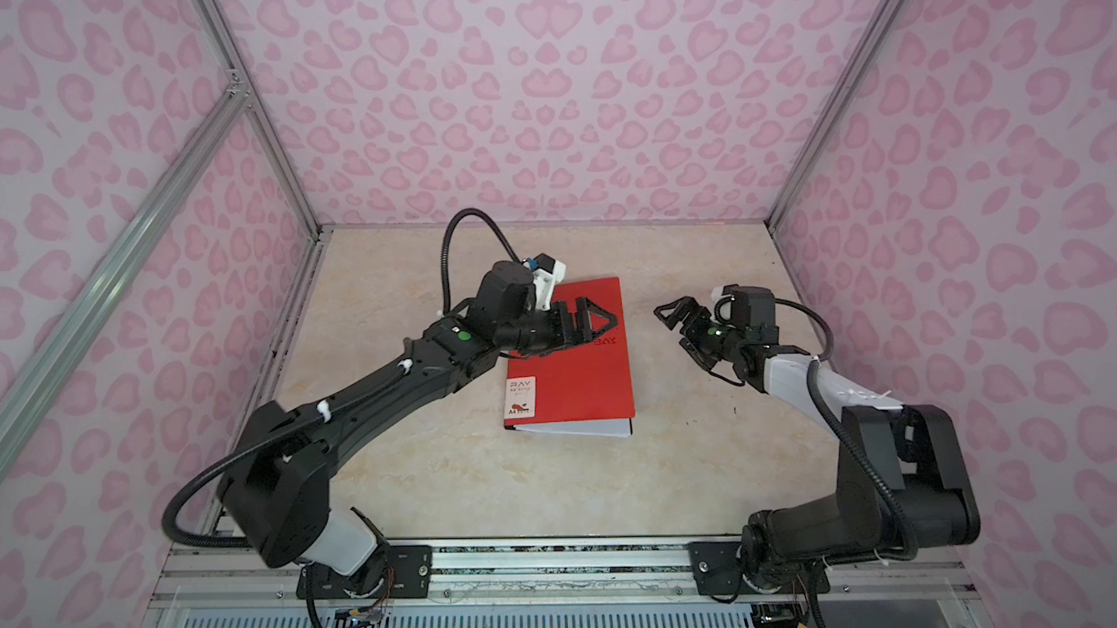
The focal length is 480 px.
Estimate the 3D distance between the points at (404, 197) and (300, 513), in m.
0.878
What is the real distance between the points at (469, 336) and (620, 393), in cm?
40.2
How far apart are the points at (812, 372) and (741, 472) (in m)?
0.351
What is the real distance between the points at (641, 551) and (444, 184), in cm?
85.7
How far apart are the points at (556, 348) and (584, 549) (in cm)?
36.2
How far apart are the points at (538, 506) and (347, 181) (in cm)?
83.4
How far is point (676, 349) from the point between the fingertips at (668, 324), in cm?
9.8
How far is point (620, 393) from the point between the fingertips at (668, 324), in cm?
16.5
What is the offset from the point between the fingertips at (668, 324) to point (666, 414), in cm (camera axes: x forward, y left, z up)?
-1.6, 0.9, -17.0
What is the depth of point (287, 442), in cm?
47.0
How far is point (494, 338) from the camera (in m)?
0.620
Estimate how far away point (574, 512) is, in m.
0.809
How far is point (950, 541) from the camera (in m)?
0.440
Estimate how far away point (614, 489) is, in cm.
82.9
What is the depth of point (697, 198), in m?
1.214
